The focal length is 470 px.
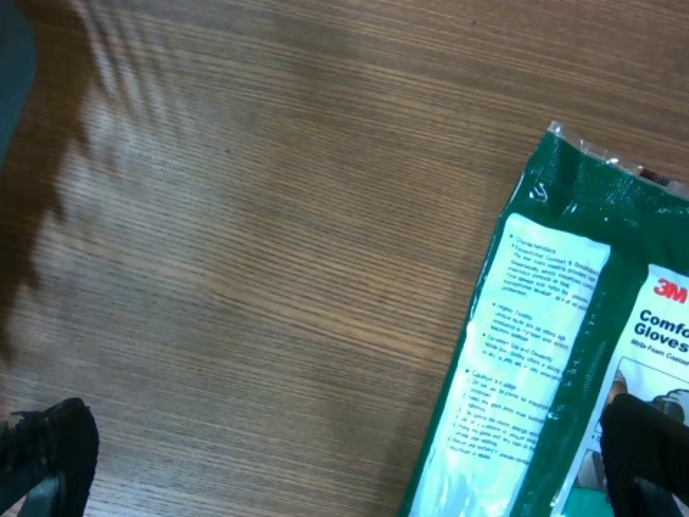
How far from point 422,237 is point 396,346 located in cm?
5.5

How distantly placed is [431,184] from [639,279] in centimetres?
10.9

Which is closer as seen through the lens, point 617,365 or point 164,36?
point 617,365

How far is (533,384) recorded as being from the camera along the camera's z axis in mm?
215

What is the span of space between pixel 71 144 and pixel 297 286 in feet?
0.435

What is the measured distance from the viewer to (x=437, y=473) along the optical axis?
0.693ft

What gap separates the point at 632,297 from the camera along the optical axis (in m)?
0.216

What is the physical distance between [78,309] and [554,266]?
0.759 ft

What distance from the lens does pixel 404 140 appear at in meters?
0.234

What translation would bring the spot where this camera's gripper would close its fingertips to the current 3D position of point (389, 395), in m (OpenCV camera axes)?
(0.020, 0.033, 0.133)

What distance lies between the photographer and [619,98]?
0.768 feet

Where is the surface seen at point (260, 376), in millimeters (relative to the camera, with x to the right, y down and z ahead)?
(-41, 58, 229)

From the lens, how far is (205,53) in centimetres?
23.6

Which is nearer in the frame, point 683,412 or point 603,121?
point 683,412

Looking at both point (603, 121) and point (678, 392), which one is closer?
point (678, 392)

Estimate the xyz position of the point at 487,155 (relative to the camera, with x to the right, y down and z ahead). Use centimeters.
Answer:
(7.2, -5.2, 23.3)

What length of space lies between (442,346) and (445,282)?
32 mm

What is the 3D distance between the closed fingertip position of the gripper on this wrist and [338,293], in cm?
13.6

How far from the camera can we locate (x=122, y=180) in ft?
0.764

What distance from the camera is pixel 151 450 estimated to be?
22.7 centimetres

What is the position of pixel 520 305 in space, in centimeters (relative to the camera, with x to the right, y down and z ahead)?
(8.3, 2.2, 21.8)

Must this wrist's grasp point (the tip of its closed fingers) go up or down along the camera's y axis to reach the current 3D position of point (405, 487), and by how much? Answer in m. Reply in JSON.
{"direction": "down", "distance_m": 0.078}

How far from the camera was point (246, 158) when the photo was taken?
0.765 feet

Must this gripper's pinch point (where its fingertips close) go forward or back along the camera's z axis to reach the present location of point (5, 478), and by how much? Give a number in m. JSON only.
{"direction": "back", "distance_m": 0.027}

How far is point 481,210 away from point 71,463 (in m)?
0.199
